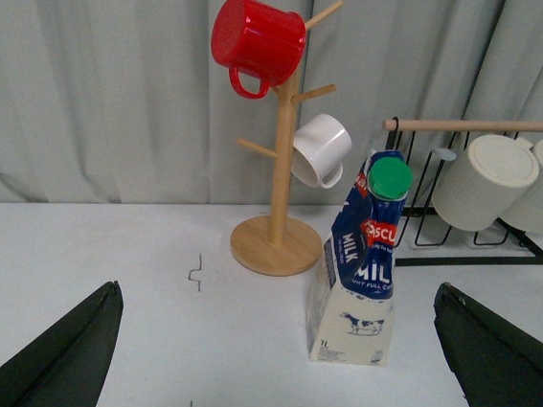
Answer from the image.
**Question:** A speaker who always confuses left and right asks for 'the left one' of the green cap at (391, 177) and the cup in this picture. Which do they actually want, the green cap at (391, 177) or the cup?
**Answer:** The green cap.

**Question:** Is the green cap at (391, 177) more likely than the cup to fit entirely within the robot hand?
**Answer:** Yes.

**Question:** Which direction, right or left, is a sideways-moving arm going if it passes over the green cap at (391, 177) before the cup?
**Answer:** Left.

**Question:** If only a small patch of counter is free, is the green cap at (391, 177) the better one to put there rather than the cup?
**Answer:** Yes.

